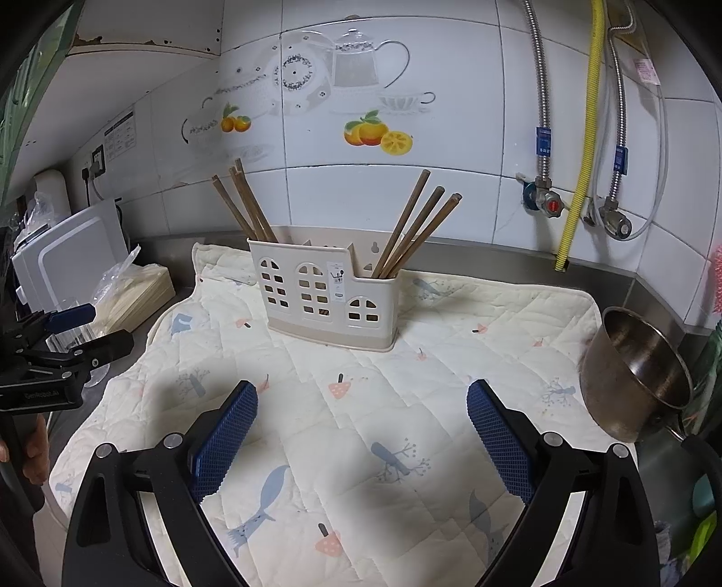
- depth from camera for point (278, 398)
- Roughly 29.8 cm.
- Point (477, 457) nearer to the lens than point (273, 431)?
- Yes.
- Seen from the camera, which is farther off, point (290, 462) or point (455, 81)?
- Point (455, 81).
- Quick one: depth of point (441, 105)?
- Roughly 29.9 cm.
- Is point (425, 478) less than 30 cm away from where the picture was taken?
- Yes.
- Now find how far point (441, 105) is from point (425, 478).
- Roughly 44.6 cm.
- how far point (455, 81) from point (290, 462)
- Roughly 50.2 cm.
